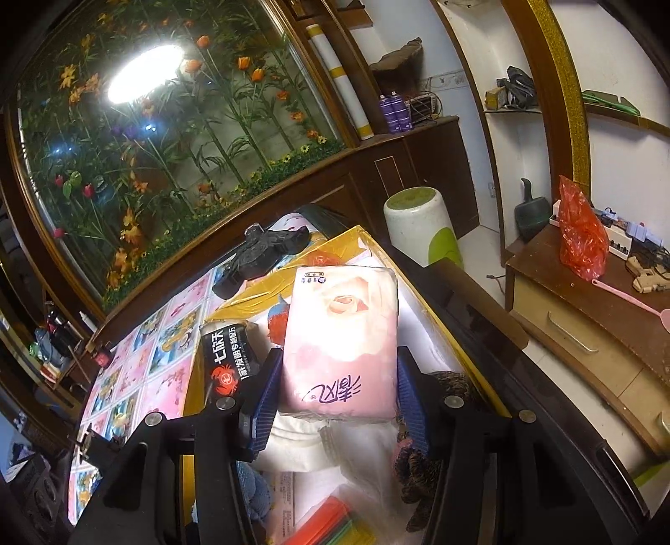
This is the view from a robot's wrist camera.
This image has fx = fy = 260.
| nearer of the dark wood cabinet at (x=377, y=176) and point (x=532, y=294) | point (x=532, y=294) |
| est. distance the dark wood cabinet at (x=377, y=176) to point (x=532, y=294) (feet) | 3.2 |
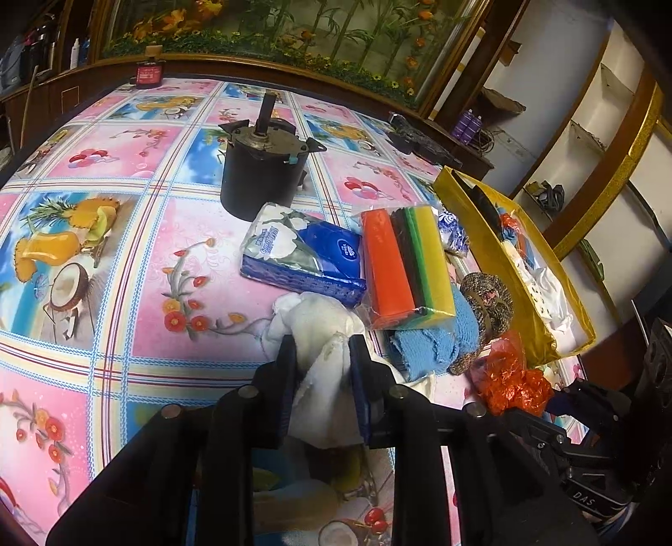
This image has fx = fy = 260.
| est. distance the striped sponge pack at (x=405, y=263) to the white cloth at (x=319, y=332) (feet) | 0.2 |
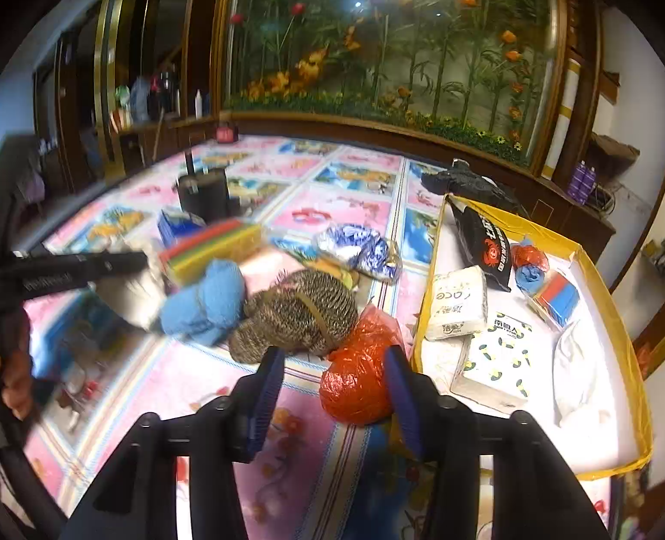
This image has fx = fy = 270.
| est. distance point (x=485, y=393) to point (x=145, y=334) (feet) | 0.7 |
